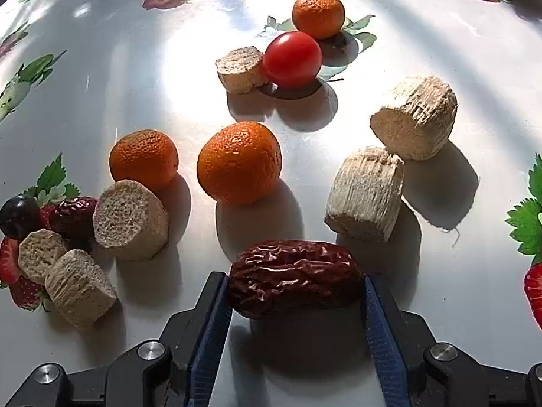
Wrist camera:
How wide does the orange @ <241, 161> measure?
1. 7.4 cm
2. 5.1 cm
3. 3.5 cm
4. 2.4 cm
3
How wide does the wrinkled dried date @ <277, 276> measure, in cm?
2.3 cm
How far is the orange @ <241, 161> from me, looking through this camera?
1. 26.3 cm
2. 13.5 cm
2
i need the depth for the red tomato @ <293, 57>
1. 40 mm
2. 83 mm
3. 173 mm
3
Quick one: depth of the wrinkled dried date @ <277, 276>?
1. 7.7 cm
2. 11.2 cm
2
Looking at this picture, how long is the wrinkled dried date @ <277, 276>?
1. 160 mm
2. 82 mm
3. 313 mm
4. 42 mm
4
